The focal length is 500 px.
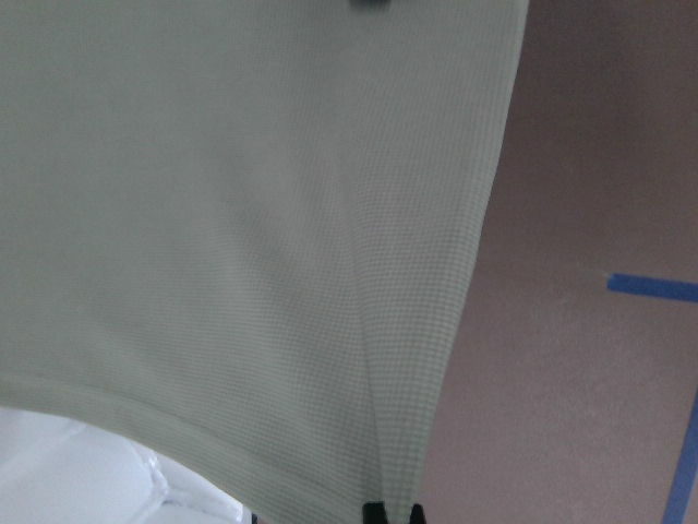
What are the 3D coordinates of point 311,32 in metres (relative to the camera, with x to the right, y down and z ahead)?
(-0.020, -0.115, 0.253)

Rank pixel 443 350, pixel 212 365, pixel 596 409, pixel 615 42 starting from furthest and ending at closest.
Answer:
pixel 596 409 > pixel 615 42 > pixel 212 365 > pixel 443 350

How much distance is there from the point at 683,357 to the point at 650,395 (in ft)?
0.091

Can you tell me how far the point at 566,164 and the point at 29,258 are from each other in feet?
0.984

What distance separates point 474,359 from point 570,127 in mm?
140

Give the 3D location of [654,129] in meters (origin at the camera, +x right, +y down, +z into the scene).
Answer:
(0.151, -0.065, 0.249)

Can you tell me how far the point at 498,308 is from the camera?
0.291 m

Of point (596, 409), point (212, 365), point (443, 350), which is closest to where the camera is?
point (443, 350)

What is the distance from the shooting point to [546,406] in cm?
29.6

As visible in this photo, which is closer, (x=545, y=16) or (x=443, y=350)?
(x=443, y=350)

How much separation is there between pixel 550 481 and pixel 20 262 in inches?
13.31

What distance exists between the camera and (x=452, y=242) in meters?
0.180

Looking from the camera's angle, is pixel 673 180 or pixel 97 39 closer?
pixel 673 180

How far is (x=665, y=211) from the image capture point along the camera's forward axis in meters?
0.256

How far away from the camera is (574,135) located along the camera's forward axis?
0.260m

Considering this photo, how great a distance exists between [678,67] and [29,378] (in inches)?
14.29

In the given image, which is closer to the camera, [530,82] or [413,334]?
[413,334]

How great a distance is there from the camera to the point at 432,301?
17.3cm

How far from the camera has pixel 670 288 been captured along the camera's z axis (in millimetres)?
262

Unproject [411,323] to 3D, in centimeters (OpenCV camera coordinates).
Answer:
(2.1, 2.1, 17.1)

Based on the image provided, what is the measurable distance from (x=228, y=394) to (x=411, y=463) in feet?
0.297

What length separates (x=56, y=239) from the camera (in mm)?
284

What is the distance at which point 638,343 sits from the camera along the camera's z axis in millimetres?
274
